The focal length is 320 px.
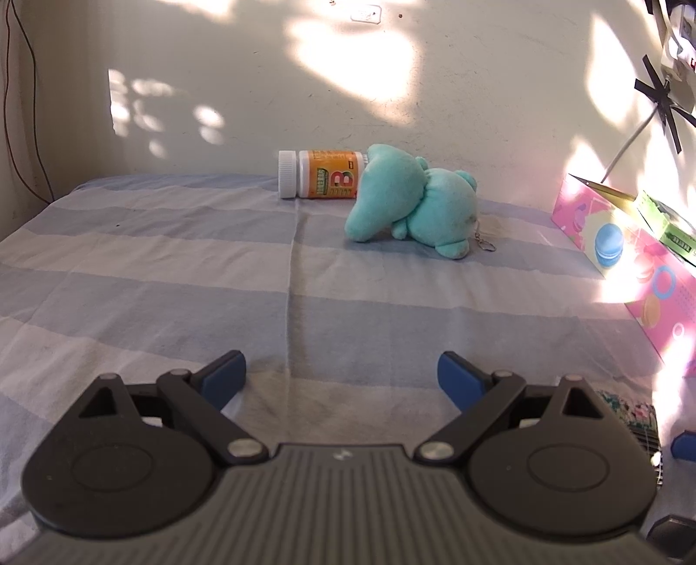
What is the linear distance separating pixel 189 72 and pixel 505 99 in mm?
405

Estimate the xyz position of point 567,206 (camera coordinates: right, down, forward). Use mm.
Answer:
(301, -97, 347)

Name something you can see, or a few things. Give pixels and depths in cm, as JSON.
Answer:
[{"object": "striped bedsheet", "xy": [152, 270], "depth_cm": 21.7}, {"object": "cream wall", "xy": [261, 78], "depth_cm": 33.2}]

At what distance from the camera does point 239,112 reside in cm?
35.8

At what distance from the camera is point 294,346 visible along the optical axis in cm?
17.3

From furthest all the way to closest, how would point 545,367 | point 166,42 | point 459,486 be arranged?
point 166,42 > point 545,367 > point 459,486

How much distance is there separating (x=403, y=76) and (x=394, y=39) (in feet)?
0.158

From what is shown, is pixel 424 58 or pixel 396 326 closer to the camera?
pixel 396 326

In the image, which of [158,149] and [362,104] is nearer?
[362,104]

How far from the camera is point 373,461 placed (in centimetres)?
5.3

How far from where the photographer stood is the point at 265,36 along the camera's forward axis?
0.298 metres

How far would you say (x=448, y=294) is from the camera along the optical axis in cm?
21.8

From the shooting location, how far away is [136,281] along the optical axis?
204 mm

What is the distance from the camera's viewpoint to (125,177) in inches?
15.11

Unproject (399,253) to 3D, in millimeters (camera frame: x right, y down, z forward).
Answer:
(47, -21, 257)

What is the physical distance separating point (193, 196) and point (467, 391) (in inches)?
13.22

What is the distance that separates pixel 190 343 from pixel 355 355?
0.303 feet

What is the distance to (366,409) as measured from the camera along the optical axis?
144 mm
